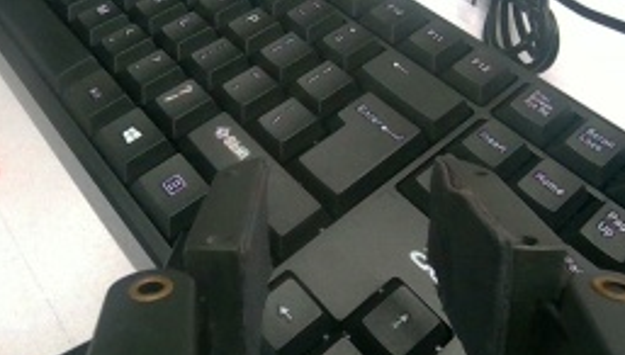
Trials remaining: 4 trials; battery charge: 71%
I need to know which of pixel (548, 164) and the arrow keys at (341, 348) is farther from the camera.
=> pixel (548, 164)
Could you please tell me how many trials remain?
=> 4 trials
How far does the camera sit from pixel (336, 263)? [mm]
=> 134 millimeters
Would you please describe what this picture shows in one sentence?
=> Two black gripper fingers are held apart over a black computer keyboard on a pale surface, with a coiled black cable near the top right.
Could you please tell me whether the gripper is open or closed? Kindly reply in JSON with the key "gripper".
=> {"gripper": "open"}
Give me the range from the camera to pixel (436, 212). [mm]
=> 96 millimeters
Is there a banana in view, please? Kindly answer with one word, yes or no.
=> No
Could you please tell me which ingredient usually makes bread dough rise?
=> Yeast
